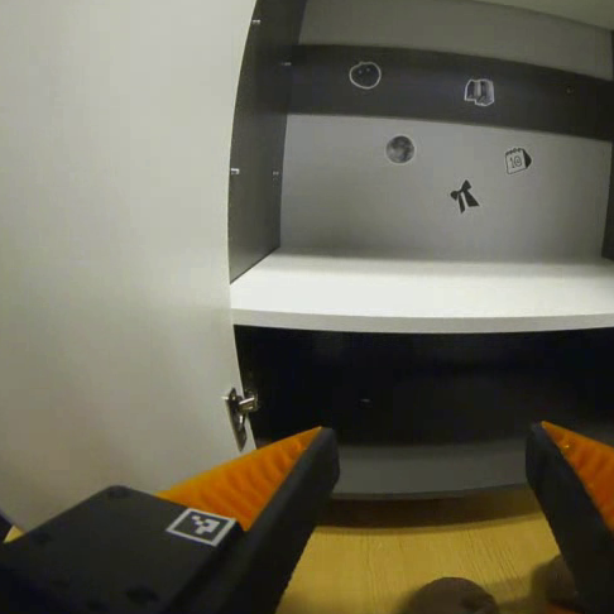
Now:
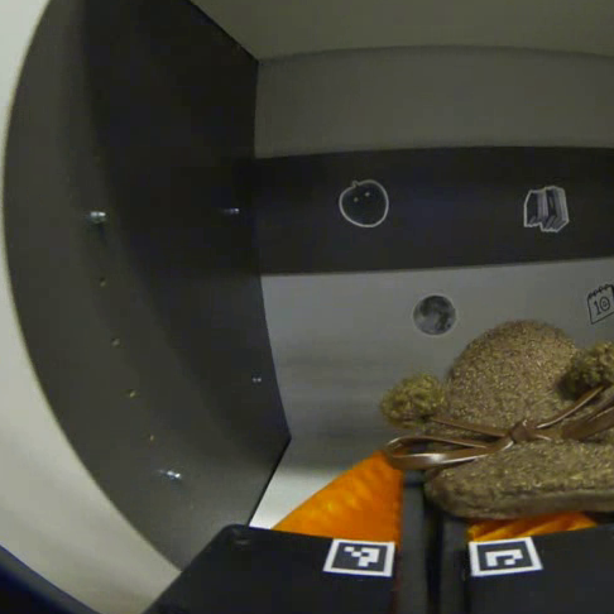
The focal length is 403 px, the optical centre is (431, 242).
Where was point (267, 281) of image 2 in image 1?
[291, 116]
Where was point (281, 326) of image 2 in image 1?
[294, 145]
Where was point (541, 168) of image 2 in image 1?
[480, 68]
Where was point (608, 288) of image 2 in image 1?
[520, 151]
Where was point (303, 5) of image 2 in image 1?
out of view
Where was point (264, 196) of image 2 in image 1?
[302, 66]
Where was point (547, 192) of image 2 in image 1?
[481, 82]
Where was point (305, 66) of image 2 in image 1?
out of view
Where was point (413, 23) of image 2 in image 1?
out of view
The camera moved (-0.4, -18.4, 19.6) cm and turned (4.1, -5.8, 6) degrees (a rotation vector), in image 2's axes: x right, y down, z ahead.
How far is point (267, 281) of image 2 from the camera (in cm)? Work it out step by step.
Same point in image 1: (291, 116)
Lens distortion: too large to triangulate
Depth by eye ~ 35.9 cm
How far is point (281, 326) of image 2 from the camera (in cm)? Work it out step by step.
Same point in image 1: (294, 145)
Lens distortion: too large to triangulate
Depth by eye ~ 36.5 cm
